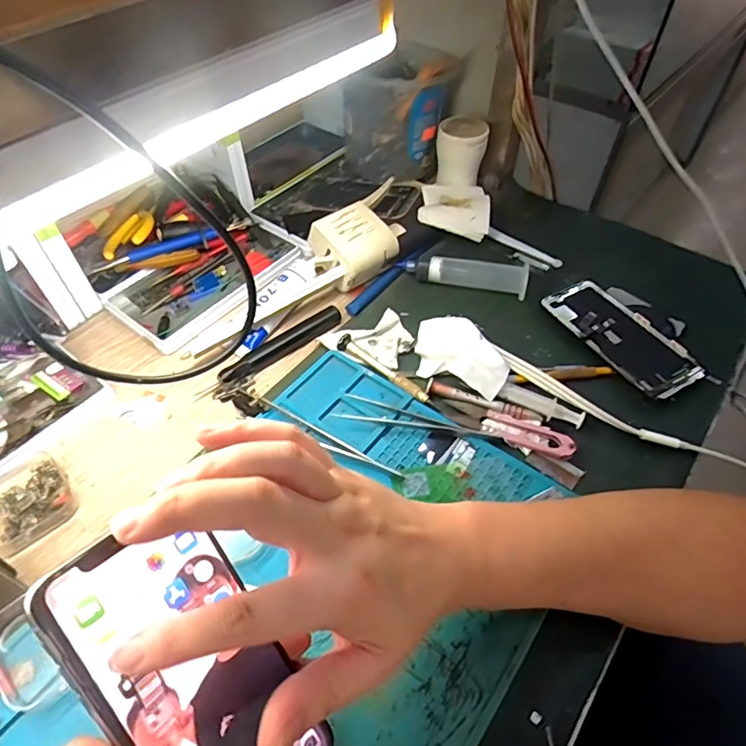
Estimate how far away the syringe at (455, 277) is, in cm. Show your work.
Edges: (397, 263), (527, 288)
Real size parallel to the image plane ≈ 13.1 cm
Size in the image = √((527 − 397)² + (288 − 263)²) = 132 px
Focal length ≈ 510 px
Depth = focal length × real size ÷ size in the image = 510 × 13.1 ÷ 132 = 50.6 cm
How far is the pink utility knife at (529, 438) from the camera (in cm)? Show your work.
Edges: (482, 421), (576, 450)
Real size parallel to the image plane ≈ 7.7 cm
Size in the image = √((576 − 482)² + (450 − 421)²) = 98 px
Depth = focal length × real size ÷ size in the image = 510 × 7.7 ÷ 98 = 40.1 cm
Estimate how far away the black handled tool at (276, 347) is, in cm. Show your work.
Edges: (213, 394), (337, 307)
Real size parallel to the image plane ≈ 13.4 cm
Size in the image = √((337 − 213)² + (394 − 307)²) = 151 px
Depth = focal length × real size ÷ size in the image = 510 × 13.4 ÷ 151 = 45.3 cm
